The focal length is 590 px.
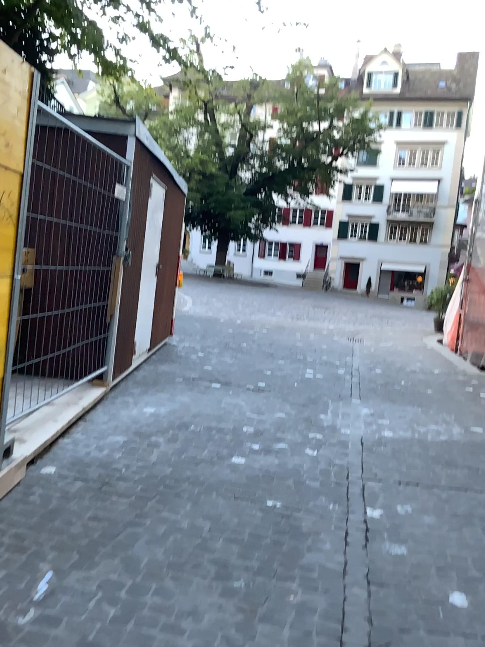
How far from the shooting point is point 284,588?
2.48 m

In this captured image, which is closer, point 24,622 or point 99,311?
point 24,622

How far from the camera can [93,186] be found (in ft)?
13.8

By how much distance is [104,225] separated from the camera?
4.60m

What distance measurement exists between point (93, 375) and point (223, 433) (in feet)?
3.86

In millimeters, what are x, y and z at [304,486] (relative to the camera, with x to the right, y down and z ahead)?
(382, 1006, 3636)

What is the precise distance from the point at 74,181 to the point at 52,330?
978 mm

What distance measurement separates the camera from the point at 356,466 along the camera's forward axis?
4041 mm

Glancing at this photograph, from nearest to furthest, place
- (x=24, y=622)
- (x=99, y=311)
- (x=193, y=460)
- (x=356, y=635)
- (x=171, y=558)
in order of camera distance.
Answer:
(x=24, y=622), (x=356, y=635), (x=171, y=558), (x=193, y=460), (x=99, y=311)

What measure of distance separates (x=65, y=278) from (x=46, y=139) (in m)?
0.97

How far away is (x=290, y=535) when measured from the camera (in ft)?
9.72

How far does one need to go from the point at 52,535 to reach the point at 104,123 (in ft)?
9.80

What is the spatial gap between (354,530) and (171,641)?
1.33 metres

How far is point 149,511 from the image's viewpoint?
3081mm

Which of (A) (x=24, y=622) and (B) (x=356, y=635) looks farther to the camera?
(B) (x=356, y=635)

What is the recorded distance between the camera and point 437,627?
232 cm

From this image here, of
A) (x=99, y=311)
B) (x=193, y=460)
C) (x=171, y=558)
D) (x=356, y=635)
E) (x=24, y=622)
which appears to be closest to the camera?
(x=24, y=622)

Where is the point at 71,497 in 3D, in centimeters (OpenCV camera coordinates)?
(-90, 92, 311)

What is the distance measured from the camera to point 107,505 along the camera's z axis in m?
3.08

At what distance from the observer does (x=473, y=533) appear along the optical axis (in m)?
3.16

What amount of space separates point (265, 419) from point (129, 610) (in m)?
2.83

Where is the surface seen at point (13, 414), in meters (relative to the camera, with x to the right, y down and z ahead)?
(-1.23, 0.49, 3.17)

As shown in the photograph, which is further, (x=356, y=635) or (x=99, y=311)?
(x=99, y=311)
